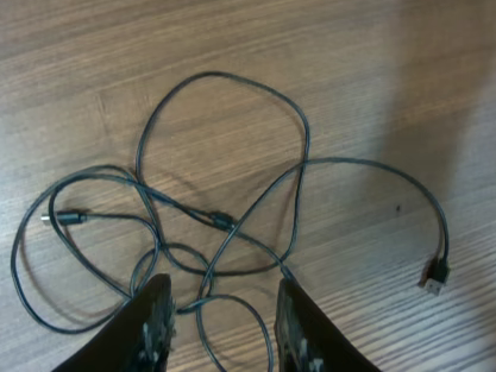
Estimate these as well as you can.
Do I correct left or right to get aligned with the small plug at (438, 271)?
right
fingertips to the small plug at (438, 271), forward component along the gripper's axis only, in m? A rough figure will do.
0.21
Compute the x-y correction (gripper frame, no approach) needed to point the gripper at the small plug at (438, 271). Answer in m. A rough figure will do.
right by 0.20; down by 0.18
